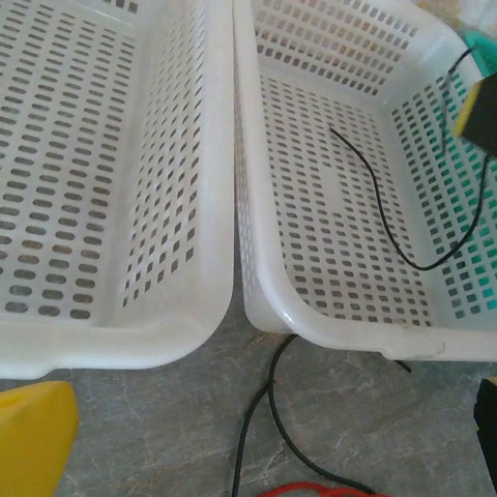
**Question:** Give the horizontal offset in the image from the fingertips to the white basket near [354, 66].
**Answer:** right by 8.5 cm

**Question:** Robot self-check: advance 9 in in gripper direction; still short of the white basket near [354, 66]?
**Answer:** yes

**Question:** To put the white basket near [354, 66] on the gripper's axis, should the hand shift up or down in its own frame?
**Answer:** up

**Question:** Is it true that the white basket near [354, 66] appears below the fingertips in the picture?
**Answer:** no

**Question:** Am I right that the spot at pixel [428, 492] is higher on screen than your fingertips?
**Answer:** no

